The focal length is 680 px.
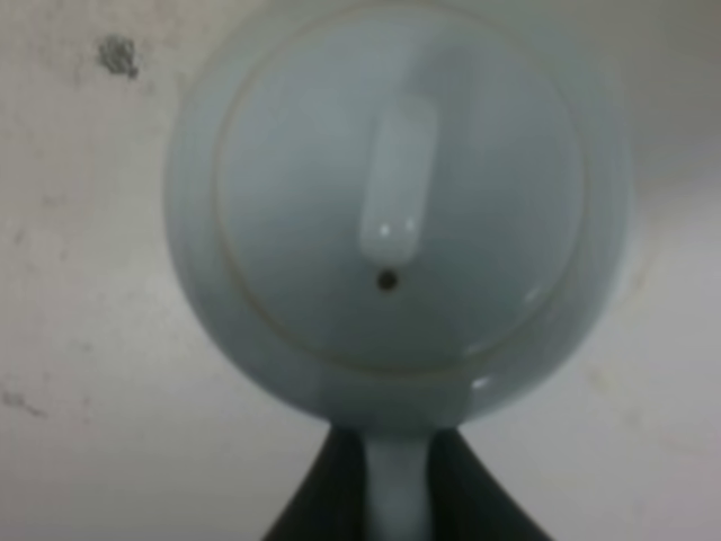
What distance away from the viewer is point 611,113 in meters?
0.16

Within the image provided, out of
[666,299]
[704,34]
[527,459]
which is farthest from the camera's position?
[527,459]

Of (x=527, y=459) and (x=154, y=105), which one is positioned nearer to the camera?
(x=154, y=105)

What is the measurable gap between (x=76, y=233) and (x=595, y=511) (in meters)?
0.16

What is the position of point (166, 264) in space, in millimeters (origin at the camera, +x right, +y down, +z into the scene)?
(-51, -2, 179)

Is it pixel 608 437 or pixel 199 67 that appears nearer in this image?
pixel 199 67

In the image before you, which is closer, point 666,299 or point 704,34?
point 704,34

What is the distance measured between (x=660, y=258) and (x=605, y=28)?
0.186 feet

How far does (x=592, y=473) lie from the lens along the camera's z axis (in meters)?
0.19

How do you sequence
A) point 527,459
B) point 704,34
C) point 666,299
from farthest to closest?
point 527,459 > point 666,299 > point 704,34

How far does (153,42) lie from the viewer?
0.16 metres

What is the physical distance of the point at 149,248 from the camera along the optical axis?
17.8 centimetres

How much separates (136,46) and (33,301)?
0.245 feet

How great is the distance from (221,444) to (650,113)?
143 mm

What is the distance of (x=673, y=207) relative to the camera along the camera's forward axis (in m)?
0.16

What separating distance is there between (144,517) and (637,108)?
17.9 centimetres

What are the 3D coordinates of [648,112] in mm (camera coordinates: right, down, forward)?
(64, -36, 156)

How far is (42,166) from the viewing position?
0.565 ft

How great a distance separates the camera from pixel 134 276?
0.594 ft

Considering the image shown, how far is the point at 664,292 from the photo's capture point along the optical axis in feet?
0.56

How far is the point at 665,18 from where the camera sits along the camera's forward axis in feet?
0.49

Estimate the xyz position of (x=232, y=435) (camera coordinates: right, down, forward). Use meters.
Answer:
(-0.037, 0.047, 0.197)

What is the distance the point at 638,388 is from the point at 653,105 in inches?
2.90
